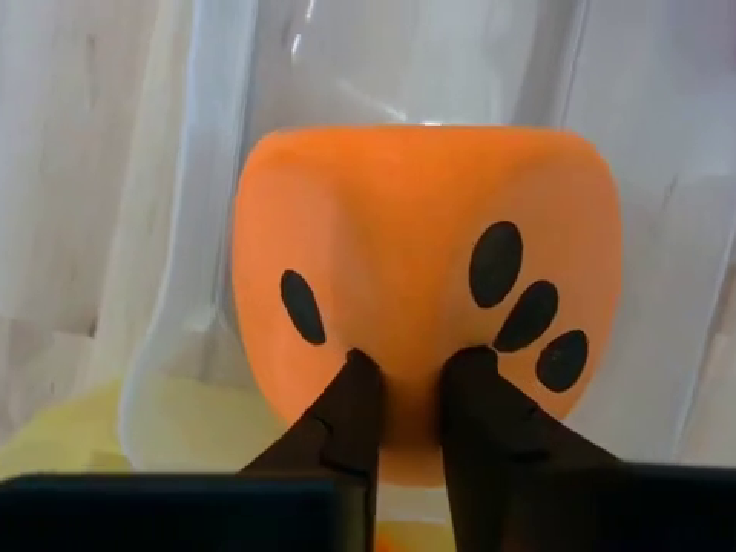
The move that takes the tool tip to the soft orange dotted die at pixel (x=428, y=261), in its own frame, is 0.2 centimetres right, 3.0 centimetres up and 1.7 centimetres back.
